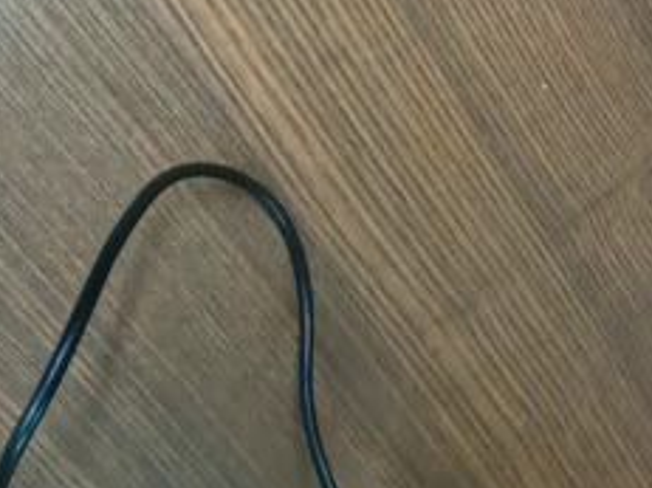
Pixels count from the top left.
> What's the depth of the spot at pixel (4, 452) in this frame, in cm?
Looks like 21.7cm.
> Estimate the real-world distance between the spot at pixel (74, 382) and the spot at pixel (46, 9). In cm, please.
It's about 9.0cm.
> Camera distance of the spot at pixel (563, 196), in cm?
Roughly 25.9cm from the viewpoint.
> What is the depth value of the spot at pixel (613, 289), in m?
The spot at pixel (613, 289) sits about 0.269m away.
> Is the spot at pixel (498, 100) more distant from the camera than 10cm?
Yes.
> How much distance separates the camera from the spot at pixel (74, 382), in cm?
Roughly 22.1cm from the viewpoint.
